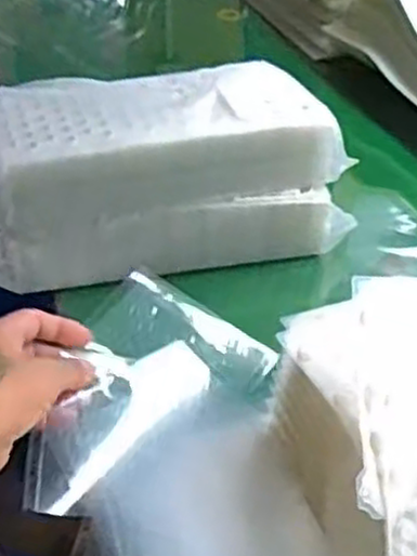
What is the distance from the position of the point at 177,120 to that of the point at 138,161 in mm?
42

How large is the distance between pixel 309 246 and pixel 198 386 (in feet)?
0.67

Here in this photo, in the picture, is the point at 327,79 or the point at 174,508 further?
the point at 327,79

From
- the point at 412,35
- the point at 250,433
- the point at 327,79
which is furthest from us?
the point at 327,79

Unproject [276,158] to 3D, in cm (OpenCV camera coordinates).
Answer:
(5.4, -9.1, 63.6)

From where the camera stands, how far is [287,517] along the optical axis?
0.45 m

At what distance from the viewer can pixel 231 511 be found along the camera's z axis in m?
0.45

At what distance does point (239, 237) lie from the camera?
0.66m

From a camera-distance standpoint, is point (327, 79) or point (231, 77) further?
point (327, 79)

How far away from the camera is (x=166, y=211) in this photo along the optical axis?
64.5 centimetres

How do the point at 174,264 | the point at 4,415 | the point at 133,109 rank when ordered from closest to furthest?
the point at 4,415 < the point at 133,109 < the point at 174,264

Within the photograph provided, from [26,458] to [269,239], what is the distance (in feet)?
0.95

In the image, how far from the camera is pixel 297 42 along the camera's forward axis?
1.07m

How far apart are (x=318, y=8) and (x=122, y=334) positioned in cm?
61.1

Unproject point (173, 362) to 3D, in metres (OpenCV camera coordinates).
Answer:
(-0.023, 0.058, 0.539)

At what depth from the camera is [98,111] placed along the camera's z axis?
0.61 metres

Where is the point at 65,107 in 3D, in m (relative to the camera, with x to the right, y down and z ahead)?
(-0.104, -0.123, 0.618)

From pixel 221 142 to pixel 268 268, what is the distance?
0.12 meters

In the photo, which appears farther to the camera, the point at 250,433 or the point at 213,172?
the point at 213,172

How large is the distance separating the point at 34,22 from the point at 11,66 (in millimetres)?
83

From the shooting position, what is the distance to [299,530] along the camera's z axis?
44.7 centimetres

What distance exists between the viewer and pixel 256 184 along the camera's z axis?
0.65 meters

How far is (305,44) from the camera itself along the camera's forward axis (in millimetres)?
1061
